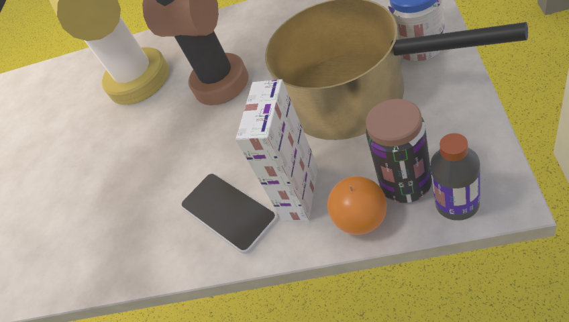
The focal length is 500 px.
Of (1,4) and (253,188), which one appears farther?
(253,188)

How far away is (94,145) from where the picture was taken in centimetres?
94.3

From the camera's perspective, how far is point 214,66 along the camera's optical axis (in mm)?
870

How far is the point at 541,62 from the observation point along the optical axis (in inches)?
70.89

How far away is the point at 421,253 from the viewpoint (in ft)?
2.089

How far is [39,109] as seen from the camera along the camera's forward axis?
1.074 metres

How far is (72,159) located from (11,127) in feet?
0.764

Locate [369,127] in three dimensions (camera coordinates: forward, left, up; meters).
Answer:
(0.592, -0.100, 0.040)

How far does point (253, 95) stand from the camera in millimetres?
614

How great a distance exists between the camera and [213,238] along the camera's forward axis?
732 mm

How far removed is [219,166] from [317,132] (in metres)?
0.171

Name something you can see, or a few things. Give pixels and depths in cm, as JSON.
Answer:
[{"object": "phone", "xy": [229, 212], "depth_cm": 74.1}, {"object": "box", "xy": [278, 149], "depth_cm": 59.7}, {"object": "pot", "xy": [347, 53], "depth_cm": 88.2}, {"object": "jar", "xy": [399, 149], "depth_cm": 58.3}]

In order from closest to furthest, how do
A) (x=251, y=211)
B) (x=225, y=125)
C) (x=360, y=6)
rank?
(x=251, y=211), (x=360, y=6), (x=225, y=125)

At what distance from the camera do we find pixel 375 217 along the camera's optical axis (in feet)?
2.040

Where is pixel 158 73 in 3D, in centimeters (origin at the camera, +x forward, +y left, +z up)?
(97.4, 24.4, 17.0)

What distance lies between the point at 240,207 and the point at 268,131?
0.675ft

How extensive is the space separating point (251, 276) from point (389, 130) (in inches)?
10.61

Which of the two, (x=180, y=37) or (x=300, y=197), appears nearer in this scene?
(x=300, y=197)
